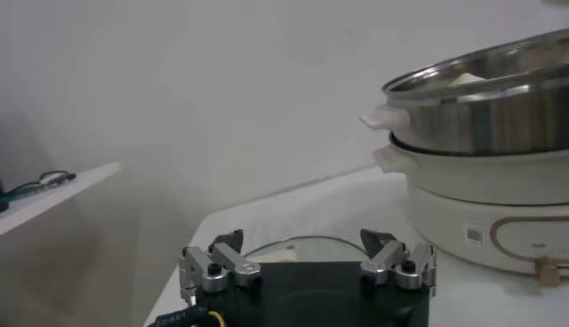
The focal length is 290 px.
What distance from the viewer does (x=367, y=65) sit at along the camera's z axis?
67.5cm

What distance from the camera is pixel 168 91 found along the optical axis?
0.679 metres

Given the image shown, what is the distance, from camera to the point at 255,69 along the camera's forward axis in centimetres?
67.1

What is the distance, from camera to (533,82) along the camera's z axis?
0.242 metres

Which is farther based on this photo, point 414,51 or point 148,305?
point 148,305

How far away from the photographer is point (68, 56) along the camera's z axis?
0.648 meters

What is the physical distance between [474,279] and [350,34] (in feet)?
1.767

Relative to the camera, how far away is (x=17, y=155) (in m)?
0.710

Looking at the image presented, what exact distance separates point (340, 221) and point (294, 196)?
185 millimetres

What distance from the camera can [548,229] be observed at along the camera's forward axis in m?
0.280

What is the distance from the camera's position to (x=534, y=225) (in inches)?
11.18

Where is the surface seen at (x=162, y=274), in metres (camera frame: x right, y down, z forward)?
(-0.356, 0.307, 0.826)

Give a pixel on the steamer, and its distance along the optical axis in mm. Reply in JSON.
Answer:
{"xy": [498, 107], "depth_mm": 261}

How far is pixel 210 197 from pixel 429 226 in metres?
0.542

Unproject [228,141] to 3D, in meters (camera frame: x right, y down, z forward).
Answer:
(-0.146, -0.060, 0.720)

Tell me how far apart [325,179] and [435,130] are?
43.9 centimetres

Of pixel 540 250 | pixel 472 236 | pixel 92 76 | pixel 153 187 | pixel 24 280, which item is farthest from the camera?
pixel 24 280

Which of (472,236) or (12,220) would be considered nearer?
(472,236)
